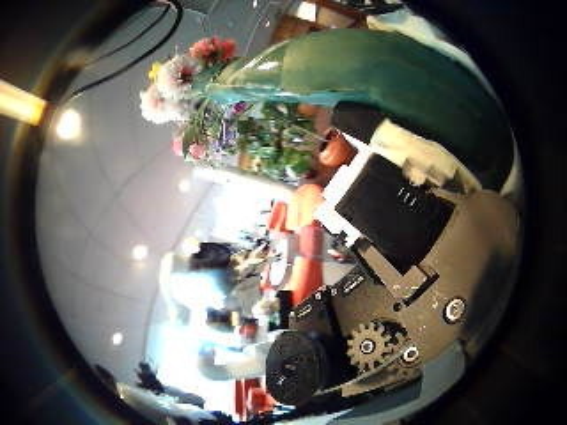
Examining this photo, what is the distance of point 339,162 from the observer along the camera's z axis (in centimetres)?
169.4

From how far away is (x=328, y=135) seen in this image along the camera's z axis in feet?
6.048

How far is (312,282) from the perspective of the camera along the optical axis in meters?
1.038

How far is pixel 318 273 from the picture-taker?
1064 millimetres

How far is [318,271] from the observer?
106.9 centimetres

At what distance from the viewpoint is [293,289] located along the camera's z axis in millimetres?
1167
